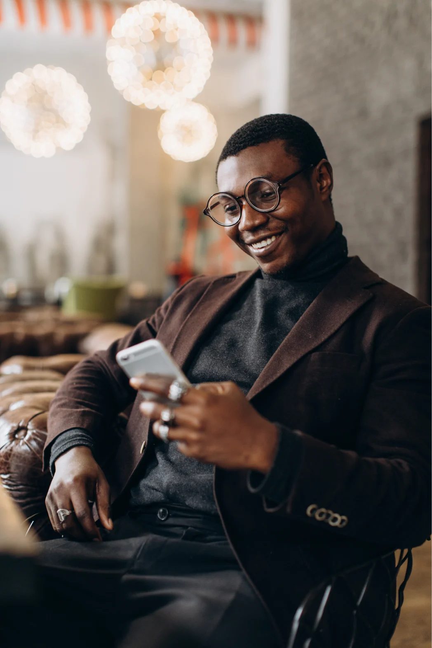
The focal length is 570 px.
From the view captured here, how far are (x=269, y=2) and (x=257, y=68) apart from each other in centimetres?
314

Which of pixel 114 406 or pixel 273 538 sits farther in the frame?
pixel 114 406

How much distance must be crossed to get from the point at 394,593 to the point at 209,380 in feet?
1.78

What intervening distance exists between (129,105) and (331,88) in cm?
544

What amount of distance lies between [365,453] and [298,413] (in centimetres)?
14

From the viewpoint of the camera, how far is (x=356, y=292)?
3.84ft

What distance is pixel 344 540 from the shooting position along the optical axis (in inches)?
39.0

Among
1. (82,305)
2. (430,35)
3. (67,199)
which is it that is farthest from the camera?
(67,199)

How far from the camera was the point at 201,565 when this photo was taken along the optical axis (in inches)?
39.5

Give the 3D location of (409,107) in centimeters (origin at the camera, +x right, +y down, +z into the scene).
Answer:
(136, -152, 400)

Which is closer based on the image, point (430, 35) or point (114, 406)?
point (114, 406)

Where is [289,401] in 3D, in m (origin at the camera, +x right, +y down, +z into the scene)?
(0.14, 0.14, 1.05)

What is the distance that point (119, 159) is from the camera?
9.78m

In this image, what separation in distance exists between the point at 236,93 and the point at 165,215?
245cm

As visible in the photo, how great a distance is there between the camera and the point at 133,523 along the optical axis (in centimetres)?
117

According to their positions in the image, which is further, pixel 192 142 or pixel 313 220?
pixel 192 142

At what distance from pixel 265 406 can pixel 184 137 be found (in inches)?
252

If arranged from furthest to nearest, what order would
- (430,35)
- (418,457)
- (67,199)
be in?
(67,199) → (430,35) → (418,457)

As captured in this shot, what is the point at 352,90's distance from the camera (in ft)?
15.1

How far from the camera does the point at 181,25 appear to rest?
433 centimetres

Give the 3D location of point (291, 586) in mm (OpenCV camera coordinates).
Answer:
(123, 425, 924)

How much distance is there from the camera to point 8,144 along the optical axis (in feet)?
30.6

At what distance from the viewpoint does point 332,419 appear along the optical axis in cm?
105
